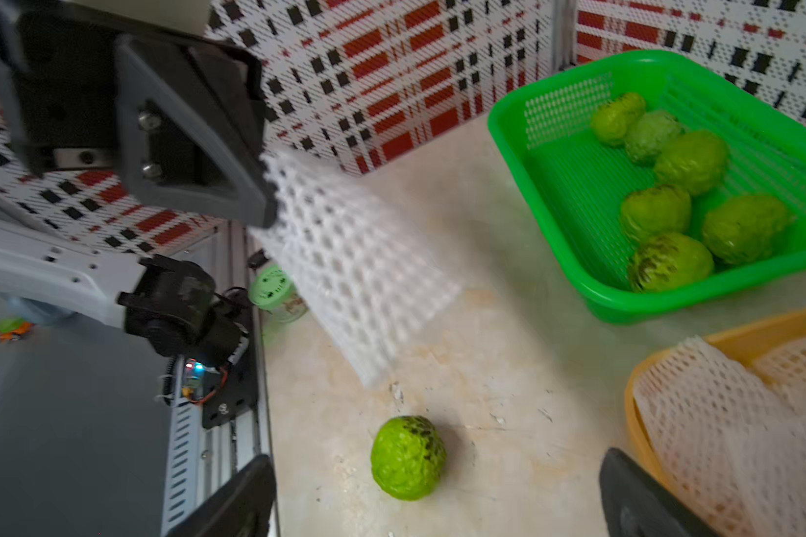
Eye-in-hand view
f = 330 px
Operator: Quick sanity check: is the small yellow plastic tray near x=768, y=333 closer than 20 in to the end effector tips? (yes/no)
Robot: Yes.
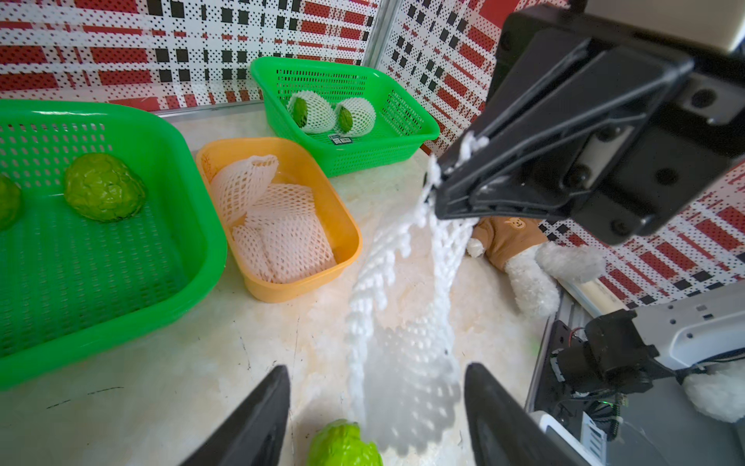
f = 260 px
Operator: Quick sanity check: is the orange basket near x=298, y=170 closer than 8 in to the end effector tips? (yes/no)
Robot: No.
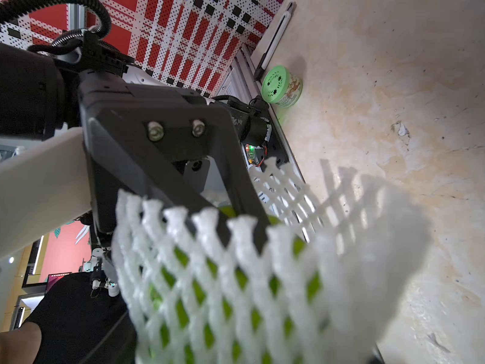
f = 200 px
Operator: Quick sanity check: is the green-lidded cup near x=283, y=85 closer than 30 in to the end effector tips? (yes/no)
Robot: Yes.
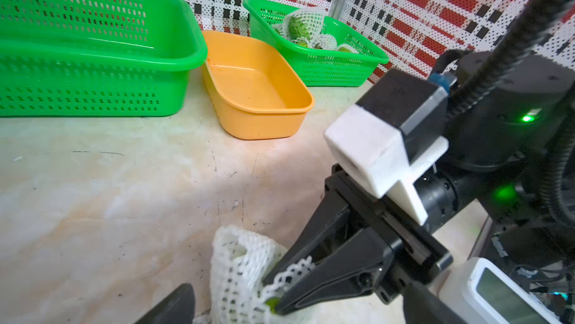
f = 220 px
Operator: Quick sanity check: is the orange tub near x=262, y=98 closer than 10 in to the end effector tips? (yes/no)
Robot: No.
